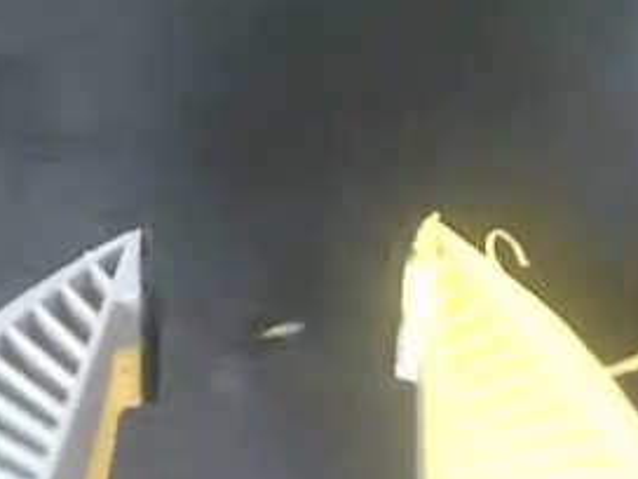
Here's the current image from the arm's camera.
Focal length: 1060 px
Depth to the spot at pixel column 474, row 172, please. Answer in inches. Digits only.
Answer:
5.7
distance the spot at pixel column 17, row 365 and the spot at pixel column 282, row 348
Answer in inches. Digits only.
Answer:
2.1
By what amount is the spot at pixel column 282, row 348 deeper than the spot at pixel column 125, row 360? Answer in inches. Digits only.
Answer:
1.5
Distance of the spot at pixel column 336, row 292 from the lens? Answer in inches. Digits only.
Answer:
5.8
Compute the depth of the spot at pixel column 5, row 36 in camera coordinates. Answer in inches. Digits only.
Answer:
5.4
farther from camera: the spot at pixel column 17, row 365 or the spot at pixel column 221, row 282?
Answer:
spot at pixel column 221, row 282
